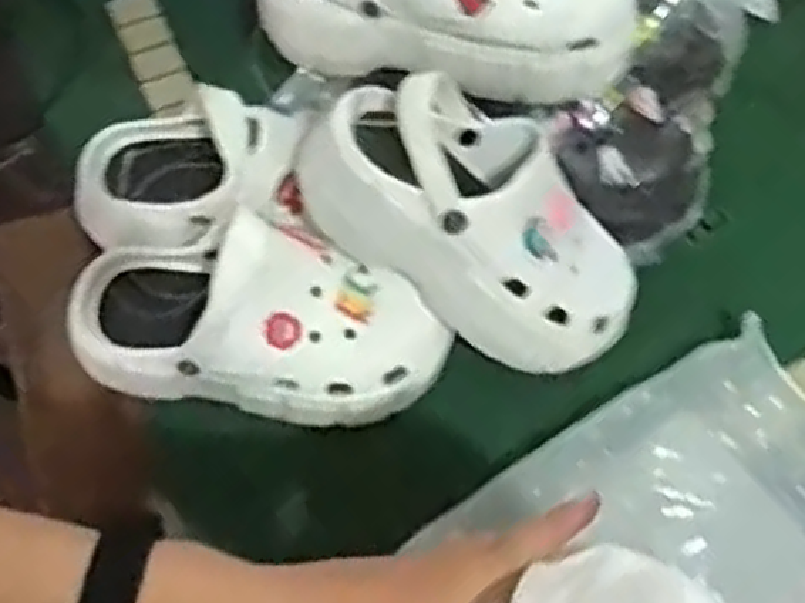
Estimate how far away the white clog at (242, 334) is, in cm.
68.4
